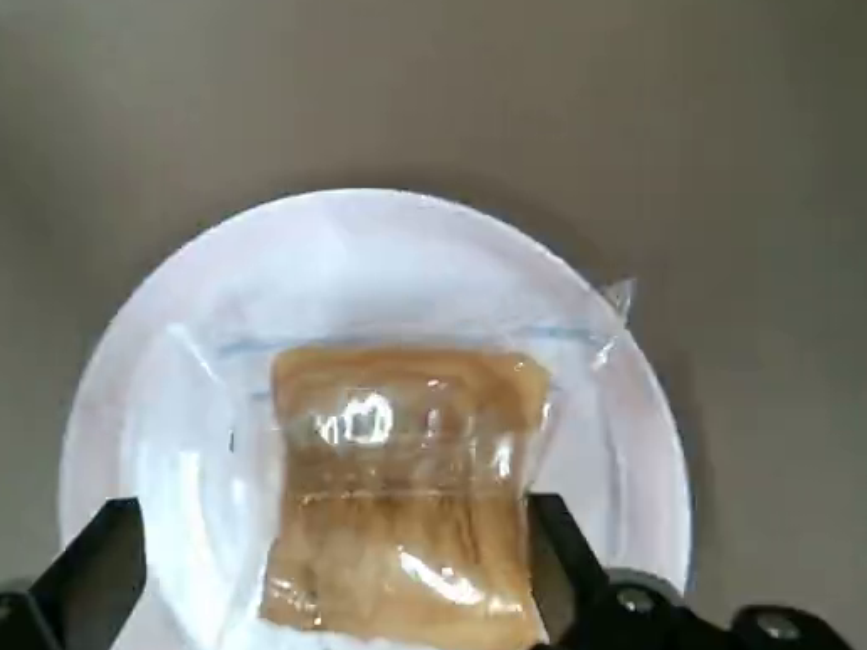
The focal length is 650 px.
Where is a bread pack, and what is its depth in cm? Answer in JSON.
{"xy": [400, 496], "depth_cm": 17.2}
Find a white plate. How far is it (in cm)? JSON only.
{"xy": [157, 351], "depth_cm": 21.5}
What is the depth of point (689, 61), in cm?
20.2
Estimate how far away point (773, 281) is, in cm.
19.4
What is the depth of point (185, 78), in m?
0.227
